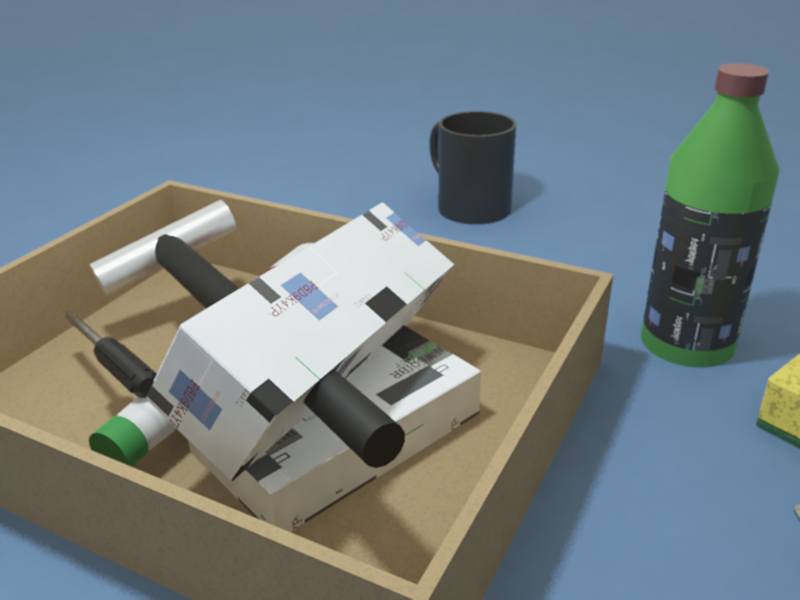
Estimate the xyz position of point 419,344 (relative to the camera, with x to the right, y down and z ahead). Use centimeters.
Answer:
(1.3, 3.0, 53.5)

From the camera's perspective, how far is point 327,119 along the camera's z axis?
3.524ft

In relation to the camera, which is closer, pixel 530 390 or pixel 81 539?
pixel 81 539

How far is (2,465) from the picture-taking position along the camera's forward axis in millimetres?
439

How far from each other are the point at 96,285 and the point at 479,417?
0.338m

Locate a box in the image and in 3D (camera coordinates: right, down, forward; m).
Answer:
[292,336], at (-0.058, 0.020, 0.420)

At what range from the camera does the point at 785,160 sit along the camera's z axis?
91.4 centimetres

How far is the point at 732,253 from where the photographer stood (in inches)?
20.62

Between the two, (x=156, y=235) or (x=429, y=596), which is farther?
(x=156, y=235)

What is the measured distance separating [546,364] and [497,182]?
251 mm

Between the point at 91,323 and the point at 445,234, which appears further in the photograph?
the point at 445,234

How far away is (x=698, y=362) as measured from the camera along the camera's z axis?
571 mm

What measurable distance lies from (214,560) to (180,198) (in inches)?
15.70

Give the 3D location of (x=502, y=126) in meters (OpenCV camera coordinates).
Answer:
(0.104, -0.176, 0.793)

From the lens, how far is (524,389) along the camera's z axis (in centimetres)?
55.0

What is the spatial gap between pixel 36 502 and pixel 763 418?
17.65 inches

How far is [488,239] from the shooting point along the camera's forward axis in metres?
0.756

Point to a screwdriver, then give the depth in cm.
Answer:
[117,359], 48.8 cm

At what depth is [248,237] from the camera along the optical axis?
680mm
